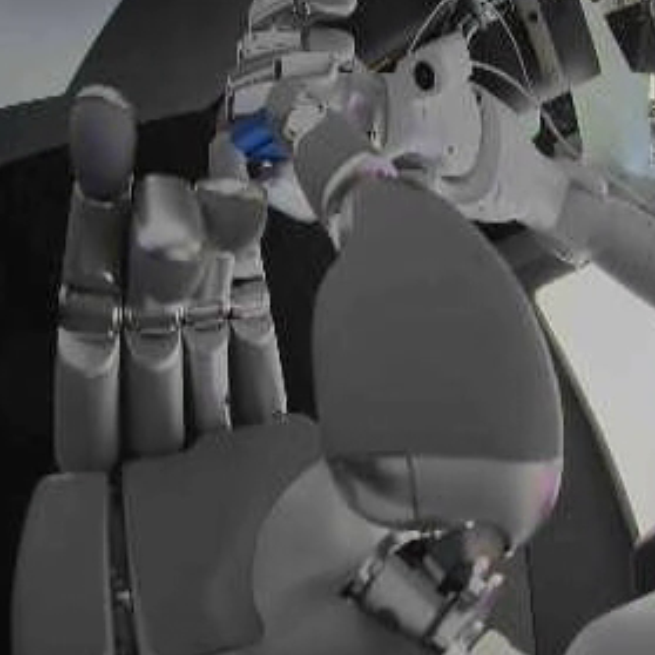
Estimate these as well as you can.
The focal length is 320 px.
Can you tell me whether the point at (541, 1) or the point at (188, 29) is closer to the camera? the point at (188, 29)
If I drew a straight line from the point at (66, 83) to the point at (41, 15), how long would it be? 110 mm
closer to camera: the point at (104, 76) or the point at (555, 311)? the point at (104, 76)
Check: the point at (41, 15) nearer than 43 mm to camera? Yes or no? no
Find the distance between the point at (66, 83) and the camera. 193 mm
